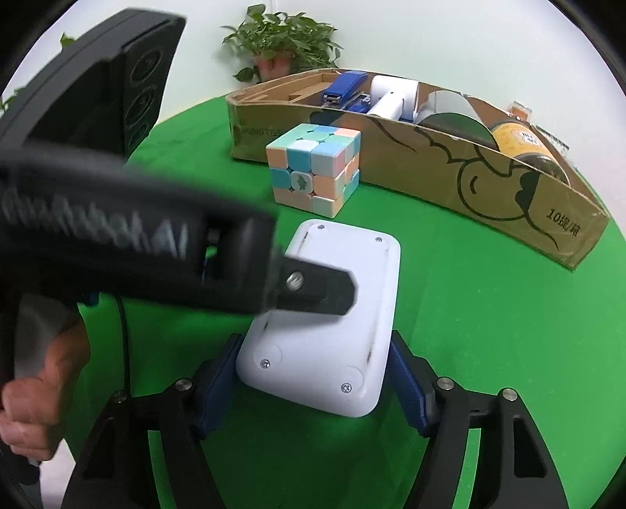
The spot at column 386, row 253 is at a depth of 130 millimeters.
Seen from the camera, the blue stapler at column 344, row 88 lies at a depth of 217 millimeters.
Of the cube at column 313, row 168 and the spot at column 214, row 181, the camera is closer to the cube at column 313, row 168.
The vector from the blue stapler at column 344, row 88 to the spot at column 386, row 253 has a length of 218 millimeters.
Of the pair the spot at column 450, row 142 and the spot at column 388, row 162, the one farther out is the spot at column 388, row 162.
The spot at column 320, row 176 sits 161 millimeters from the camera.
